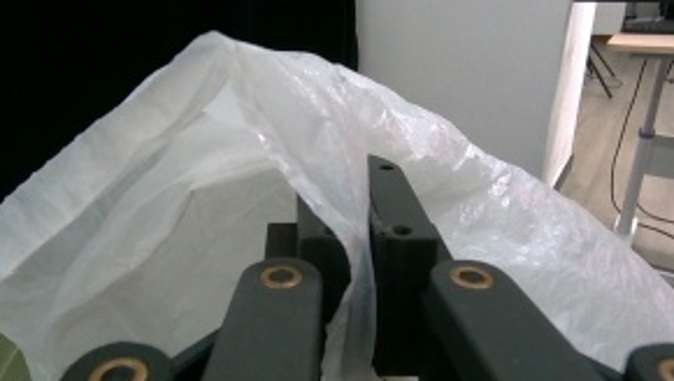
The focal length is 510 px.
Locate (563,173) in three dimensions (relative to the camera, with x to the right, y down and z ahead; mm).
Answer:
(987, -79, 2283)

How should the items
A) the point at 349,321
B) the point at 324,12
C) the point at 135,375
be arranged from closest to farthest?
the point at 135,375 < the point at 349,321 < the point at 324,12

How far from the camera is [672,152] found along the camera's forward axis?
1.646 meters

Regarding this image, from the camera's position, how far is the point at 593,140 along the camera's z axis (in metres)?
2.743

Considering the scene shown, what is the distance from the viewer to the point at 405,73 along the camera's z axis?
188.5 cm

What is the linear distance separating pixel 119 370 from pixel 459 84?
184.9 cm

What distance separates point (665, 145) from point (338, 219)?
6.143ft

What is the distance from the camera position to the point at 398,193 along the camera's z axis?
0.327ft

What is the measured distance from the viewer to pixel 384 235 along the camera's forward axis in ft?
0.267

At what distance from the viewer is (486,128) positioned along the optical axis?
1816 millimetres

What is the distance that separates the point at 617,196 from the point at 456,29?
1.001m

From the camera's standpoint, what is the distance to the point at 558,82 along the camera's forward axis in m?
1.682

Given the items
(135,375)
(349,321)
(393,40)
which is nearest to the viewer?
(135,375)

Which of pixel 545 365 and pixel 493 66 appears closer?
pixel 545 365

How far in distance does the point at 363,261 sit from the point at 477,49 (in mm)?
1777

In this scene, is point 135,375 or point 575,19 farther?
point 575,19

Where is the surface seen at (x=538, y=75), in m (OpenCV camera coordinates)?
(0.651, -0.376, 1.674)

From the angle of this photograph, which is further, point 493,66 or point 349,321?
point 493,66

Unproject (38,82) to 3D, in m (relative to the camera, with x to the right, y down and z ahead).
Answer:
(-0.685, -0.248, 1.099)

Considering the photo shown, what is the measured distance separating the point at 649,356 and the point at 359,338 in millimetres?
42

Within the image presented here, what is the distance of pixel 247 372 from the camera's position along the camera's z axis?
0.054 metres

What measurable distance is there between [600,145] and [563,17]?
132.6 cm

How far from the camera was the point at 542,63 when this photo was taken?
1.654m
